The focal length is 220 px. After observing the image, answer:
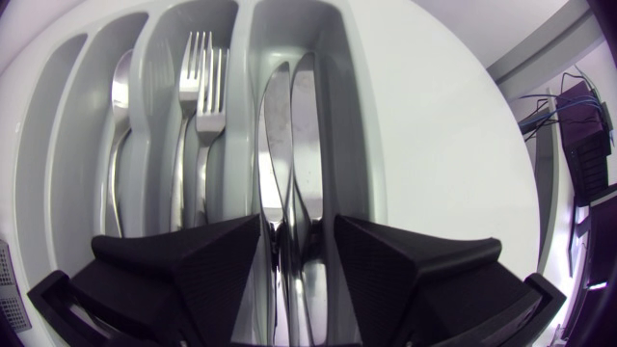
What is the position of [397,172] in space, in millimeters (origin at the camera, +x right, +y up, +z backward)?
(75, -7, -157)

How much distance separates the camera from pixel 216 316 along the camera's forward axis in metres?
0.064

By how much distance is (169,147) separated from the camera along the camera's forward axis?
130 millimetres

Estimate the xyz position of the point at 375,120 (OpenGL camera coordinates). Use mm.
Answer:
(37, 20, -101)

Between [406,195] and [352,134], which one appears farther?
[406,195]

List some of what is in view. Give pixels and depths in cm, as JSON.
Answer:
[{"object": "spoon", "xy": [120, 88], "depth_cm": 11.5}, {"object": "organizer", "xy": [351, 145], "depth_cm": 11.2}]

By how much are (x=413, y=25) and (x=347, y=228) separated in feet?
0.861

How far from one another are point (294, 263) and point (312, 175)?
0.062 m

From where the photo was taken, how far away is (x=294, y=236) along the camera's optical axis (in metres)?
0.132

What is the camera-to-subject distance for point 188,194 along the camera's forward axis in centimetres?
12.6

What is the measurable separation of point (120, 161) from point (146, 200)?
5.3 centimetres

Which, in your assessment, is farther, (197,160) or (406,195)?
(406,195)

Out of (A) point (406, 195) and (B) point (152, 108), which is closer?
(B) point (152, 108)

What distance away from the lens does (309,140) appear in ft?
0.475

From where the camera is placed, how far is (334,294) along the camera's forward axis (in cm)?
13.2

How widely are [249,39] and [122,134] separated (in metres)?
0.121

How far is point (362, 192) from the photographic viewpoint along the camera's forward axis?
9.9 centimetres

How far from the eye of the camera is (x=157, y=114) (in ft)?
0.390
